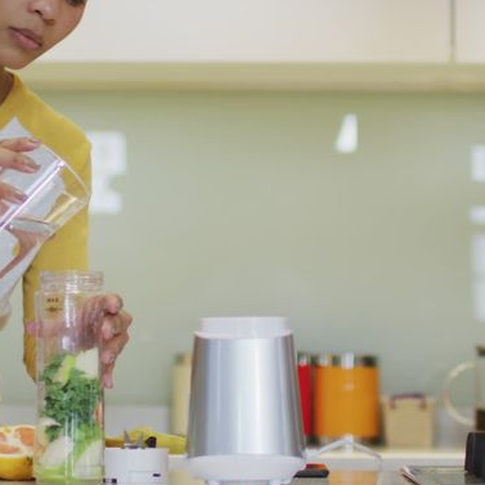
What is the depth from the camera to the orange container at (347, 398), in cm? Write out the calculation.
Edges: (361, 353), (361, 441)
Real span across the view ≈ 18.0 cm
Apparent span = 441 - 353 = 88 px
Focal length ≈ 1400 px
Depth = focal length · real span / apparent span = 1400 · 18.0 / 88 = 286.4 cm
